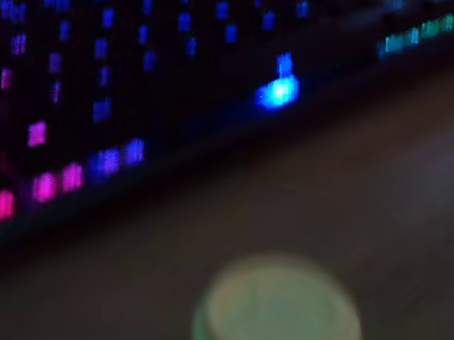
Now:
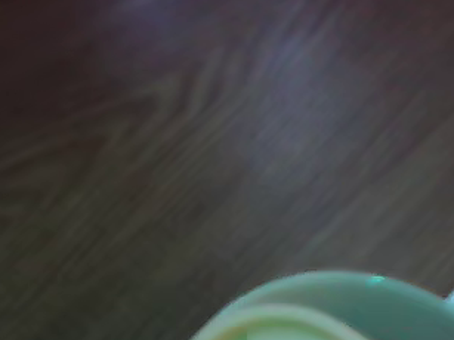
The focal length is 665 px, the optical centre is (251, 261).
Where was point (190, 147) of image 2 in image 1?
out of view
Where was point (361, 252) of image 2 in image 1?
out of view
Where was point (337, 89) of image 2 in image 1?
out of view
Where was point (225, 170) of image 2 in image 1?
out of view
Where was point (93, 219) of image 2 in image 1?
out of view
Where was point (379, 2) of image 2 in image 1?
out of view
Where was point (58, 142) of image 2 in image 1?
out of view
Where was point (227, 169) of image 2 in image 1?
out of view
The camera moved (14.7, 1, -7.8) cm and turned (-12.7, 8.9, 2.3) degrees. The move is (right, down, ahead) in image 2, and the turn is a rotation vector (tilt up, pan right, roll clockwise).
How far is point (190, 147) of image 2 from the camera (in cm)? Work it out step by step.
Same point in image 1: out of view, so can't triangulate
Depth: about 29.4 cm
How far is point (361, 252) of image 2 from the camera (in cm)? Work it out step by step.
Same point in image 1: out of view, so can't triangulate
Depth: about 26.3 cm
